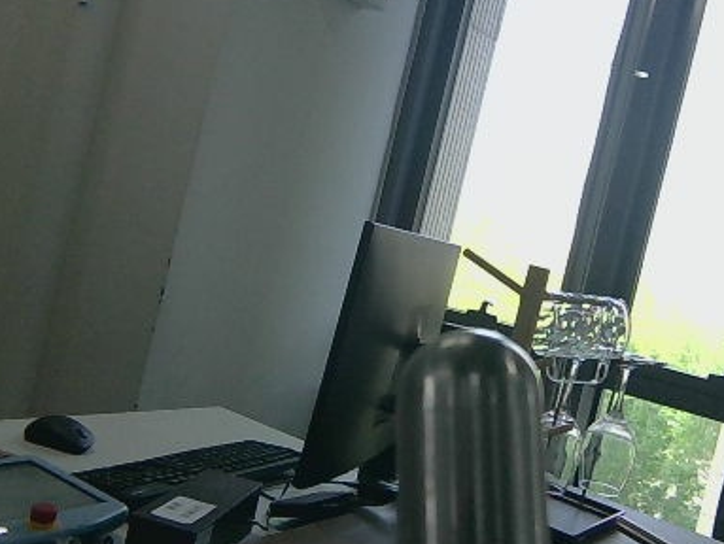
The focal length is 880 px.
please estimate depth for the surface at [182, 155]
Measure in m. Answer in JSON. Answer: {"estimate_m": 2.422}
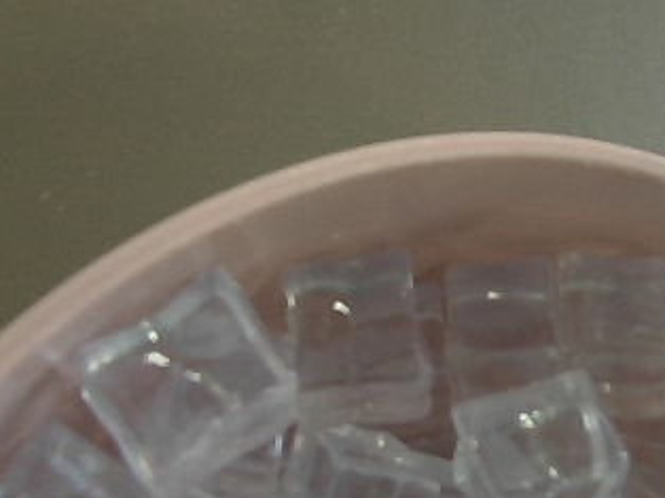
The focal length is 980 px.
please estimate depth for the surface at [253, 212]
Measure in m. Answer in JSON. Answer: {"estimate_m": 0.123}
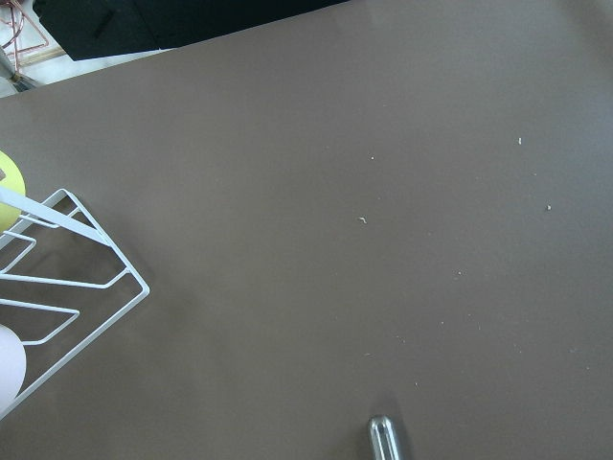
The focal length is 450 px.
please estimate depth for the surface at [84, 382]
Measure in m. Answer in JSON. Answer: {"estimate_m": 0.397}
